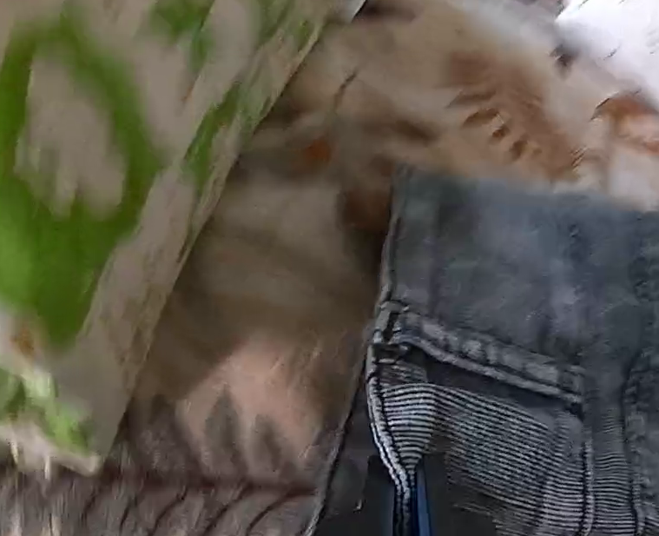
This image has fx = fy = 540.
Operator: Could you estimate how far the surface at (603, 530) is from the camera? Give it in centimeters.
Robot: 10.8 centimeters from the camera.
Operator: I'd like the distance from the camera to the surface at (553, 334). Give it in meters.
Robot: The surface at (553, 334) sits about 0.139 meters away.
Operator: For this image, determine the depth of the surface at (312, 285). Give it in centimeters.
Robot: 19.9 centimeters, roughly.
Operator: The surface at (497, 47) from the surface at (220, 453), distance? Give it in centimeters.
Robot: About 38.4 centimeters.
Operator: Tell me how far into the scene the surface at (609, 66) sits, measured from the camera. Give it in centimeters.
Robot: 43.7 centimeters.
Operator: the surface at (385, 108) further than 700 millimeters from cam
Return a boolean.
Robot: False
